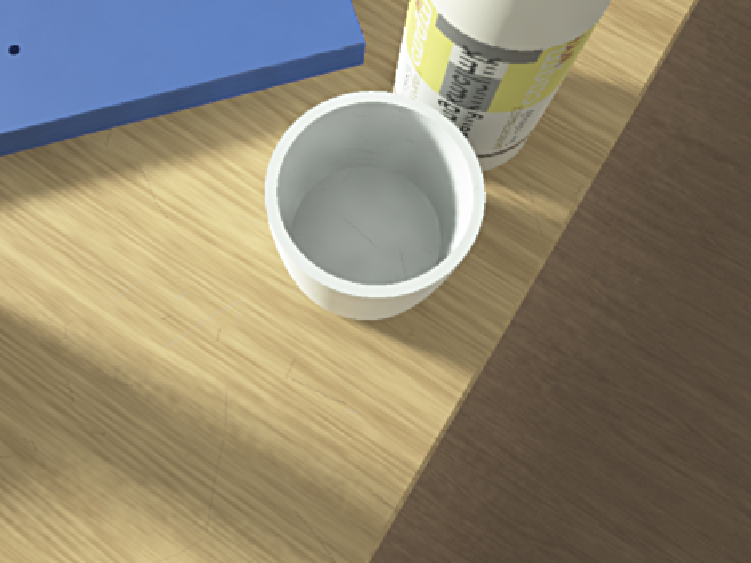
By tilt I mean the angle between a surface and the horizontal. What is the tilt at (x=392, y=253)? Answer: 0 deg
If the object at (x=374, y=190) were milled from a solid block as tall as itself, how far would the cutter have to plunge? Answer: 0.052 meters
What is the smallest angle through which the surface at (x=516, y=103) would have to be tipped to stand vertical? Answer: 0 deg
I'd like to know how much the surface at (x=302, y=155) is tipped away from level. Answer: 87 deg
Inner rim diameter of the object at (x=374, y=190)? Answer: 0.067 meters
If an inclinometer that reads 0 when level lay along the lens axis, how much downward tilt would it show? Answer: 75 deg
